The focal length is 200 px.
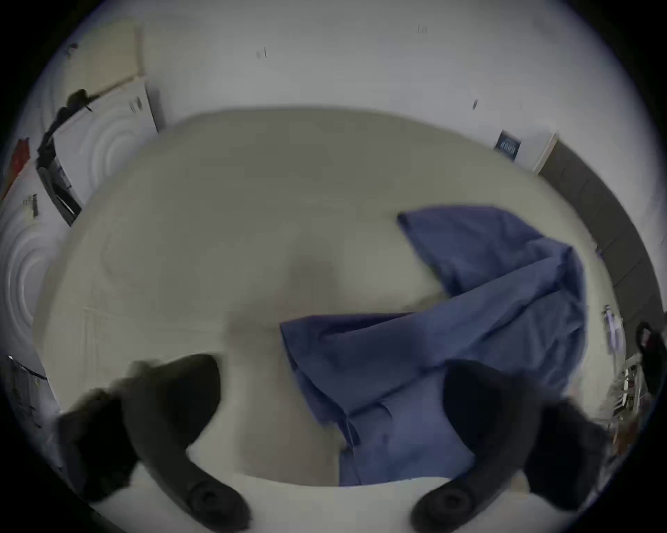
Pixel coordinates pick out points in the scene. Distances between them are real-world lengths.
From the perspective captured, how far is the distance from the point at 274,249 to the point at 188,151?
0.414 meters

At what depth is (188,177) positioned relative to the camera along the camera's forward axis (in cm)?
25.8

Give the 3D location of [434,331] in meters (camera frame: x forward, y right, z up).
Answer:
(0.134, 0.077, -0.049)

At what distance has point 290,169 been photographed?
0.270 m

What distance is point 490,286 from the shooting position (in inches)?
6.53

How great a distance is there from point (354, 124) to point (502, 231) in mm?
462

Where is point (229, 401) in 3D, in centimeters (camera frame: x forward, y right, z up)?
(10.8, -7.6, -9.7)

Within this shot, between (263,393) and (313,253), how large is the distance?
127 mm

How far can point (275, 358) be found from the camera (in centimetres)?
13.0

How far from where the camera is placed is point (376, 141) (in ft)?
1.238

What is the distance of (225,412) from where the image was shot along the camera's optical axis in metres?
0.102

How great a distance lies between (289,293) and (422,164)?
1.165ft

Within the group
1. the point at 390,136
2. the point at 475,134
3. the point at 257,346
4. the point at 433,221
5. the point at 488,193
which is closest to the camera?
the point at 257,346

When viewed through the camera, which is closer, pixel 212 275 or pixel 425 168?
pixel 212 275

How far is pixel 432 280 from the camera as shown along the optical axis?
17.9 cm

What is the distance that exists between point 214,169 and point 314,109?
0.536 meters

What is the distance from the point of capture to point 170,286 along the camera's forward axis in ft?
0.496

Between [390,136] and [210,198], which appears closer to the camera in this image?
[210,198]

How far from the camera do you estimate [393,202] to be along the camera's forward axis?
24.1 centimetres

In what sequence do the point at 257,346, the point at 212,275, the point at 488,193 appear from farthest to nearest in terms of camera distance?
the point at 488,193
the point at 212,275
the point at 257,346

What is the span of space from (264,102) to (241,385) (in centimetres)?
100.9

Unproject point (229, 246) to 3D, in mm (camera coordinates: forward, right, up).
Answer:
(182, -107, 21)

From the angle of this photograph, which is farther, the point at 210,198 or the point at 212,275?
the point at 210,198
